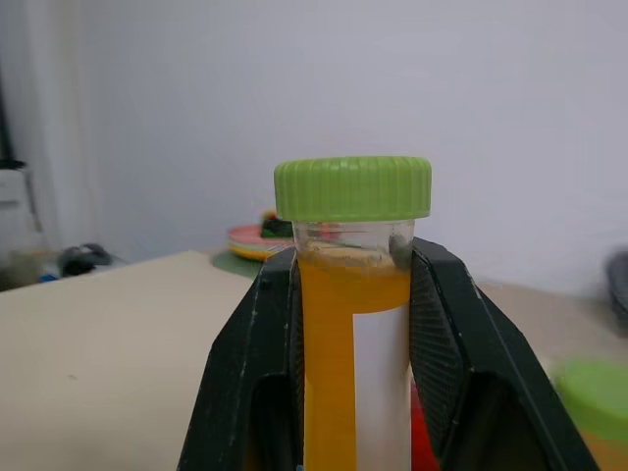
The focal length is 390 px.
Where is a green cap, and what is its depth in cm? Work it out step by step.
Location: (339, 188)
Opposite edges: (275, 188), (430, 188)
Size in the image = 430 − 275 = 155 px
Physical size ≈ 3.1 cm
Depth = focal length × physical size ÷ size in the image = 390 × 3.1 ÷ 155 = 7.8 cm
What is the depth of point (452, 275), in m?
0.074
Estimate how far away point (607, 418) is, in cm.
12.5
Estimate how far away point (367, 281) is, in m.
0.076
